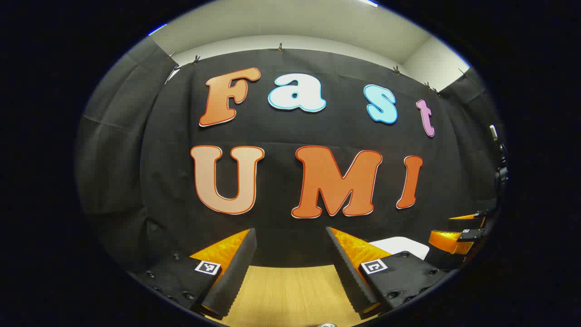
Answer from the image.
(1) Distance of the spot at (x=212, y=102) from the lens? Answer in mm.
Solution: 485
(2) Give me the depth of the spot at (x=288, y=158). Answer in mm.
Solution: 479
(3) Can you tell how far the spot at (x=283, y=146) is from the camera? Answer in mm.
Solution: 480
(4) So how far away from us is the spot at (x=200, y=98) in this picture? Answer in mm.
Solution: 487
